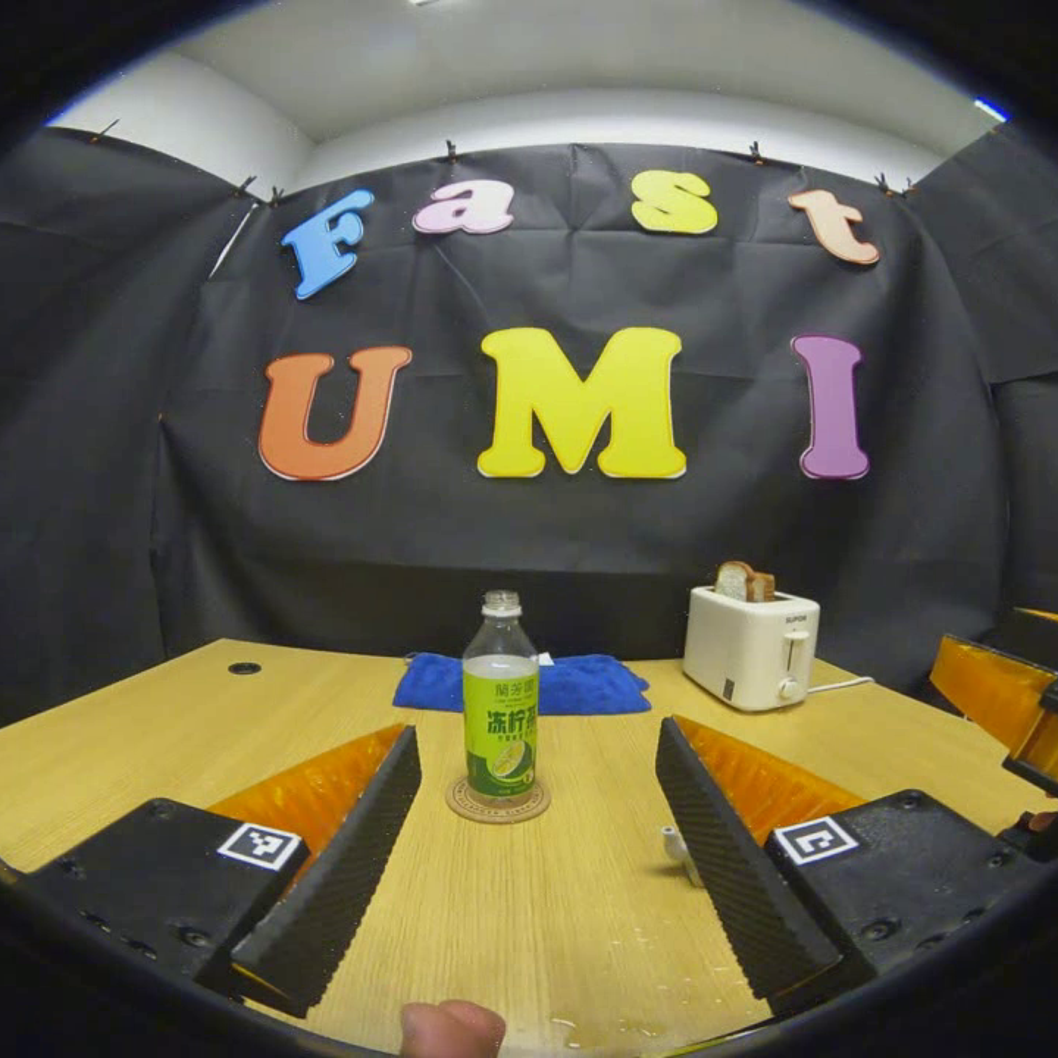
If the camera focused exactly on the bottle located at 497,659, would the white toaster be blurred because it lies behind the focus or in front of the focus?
behind the focus
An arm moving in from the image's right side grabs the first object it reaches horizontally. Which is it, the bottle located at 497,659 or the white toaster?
the white toaster
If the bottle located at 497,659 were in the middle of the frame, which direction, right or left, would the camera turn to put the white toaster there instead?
right
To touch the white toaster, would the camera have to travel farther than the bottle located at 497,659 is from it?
yes
